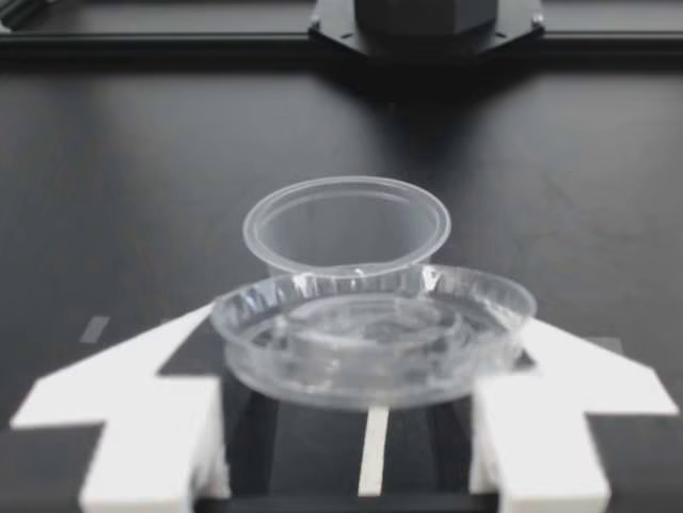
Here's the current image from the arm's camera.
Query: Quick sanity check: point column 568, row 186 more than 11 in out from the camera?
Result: yep
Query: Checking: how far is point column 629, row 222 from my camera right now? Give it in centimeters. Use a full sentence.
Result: Point column 629, row 222 lies at roughly 38.3 cm from the camera.
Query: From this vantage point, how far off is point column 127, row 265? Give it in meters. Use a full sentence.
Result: Point column 127, row 265 appears at a camera distance of 0.389 m.
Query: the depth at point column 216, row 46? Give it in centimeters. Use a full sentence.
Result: Point column 216, row 46 lies at roughly 58.8 cm from the camera.
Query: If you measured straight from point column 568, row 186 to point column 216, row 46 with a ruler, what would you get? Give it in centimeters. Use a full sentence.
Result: Between point column 568, row 186 and point column 216, row 46, the distance is 33.6 cm.
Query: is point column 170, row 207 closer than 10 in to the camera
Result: nope
